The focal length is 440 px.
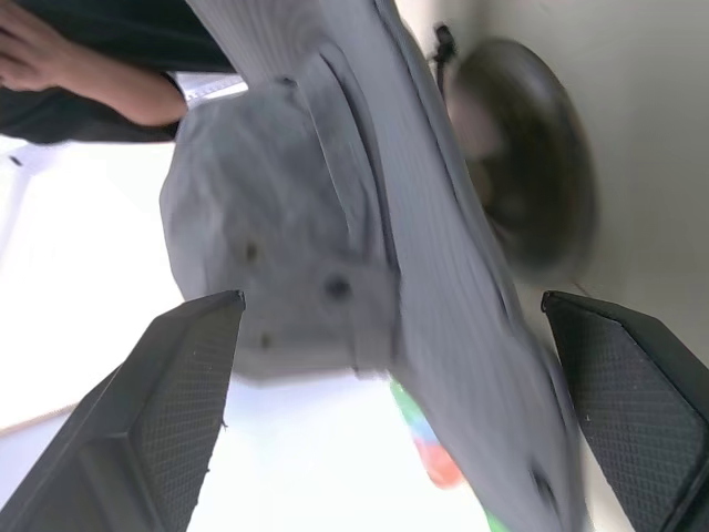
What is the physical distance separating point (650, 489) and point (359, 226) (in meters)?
0.120

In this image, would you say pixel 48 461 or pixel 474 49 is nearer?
pixel 48 461

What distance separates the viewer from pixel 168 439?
66 mm

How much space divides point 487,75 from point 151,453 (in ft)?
0.703

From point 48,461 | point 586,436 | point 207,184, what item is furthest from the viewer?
point 207,184

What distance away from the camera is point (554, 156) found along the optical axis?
0.596 feet

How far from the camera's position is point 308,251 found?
16.8 centimetres

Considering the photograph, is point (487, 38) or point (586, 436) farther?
point (487, 38)

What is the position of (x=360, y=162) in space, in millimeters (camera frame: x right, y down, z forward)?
(2, -38, 156)

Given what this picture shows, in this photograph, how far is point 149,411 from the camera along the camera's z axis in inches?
2.38

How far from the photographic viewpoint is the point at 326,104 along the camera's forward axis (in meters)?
0.157

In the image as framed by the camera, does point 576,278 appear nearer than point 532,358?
No

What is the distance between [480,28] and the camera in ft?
0.710

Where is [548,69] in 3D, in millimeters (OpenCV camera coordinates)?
(79, -81, 177)

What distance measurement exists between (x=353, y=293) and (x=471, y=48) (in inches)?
5.81

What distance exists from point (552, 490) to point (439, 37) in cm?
23.5

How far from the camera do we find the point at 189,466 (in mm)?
74

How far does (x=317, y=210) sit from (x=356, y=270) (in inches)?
1.08

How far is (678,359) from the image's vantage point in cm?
6.7

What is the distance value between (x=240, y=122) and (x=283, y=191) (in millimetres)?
36

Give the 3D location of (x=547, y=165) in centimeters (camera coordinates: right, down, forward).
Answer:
(8.3, -4.4, 18.6)

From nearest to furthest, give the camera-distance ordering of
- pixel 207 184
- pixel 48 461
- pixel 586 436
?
pixel 48 461
pixel 586 436
pixel 207 184

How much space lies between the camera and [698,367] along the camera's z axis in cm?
6.5
